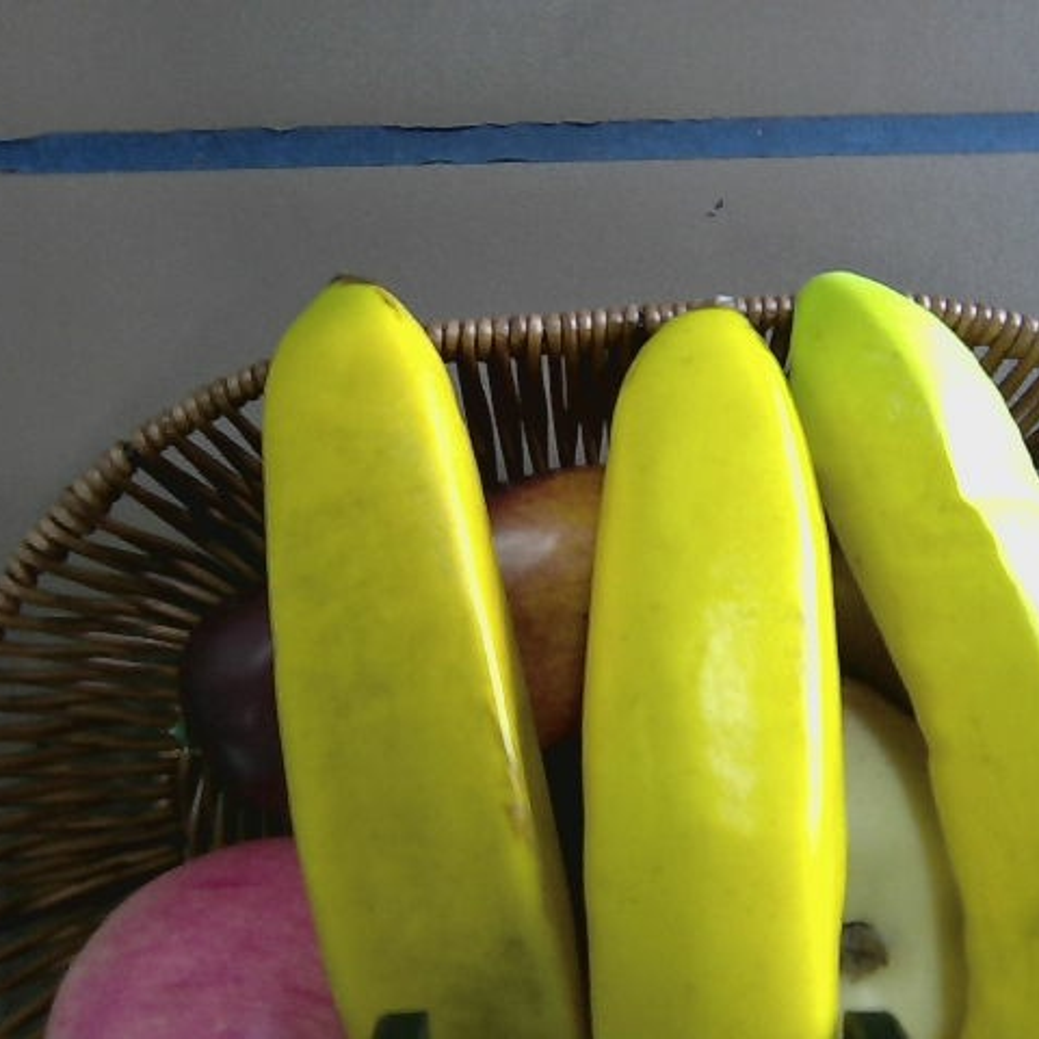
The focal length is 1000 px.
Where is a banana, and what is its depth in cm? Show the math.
Position in the image: (425, 834)
Opposite edges: (277, 697), (512, 647)
Span in the image = √((512 - 277)² + (697 - 647)²) = 240 px
Actual span ≈ 3.8 cm
Depth = focal length × actual span / span in the image = 1000 × 3.8 / 240 = 15.8 cm
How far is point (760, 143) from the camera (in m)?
0.25
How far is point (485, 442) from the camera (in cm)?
22.6
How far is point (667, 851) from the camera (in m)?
0.14
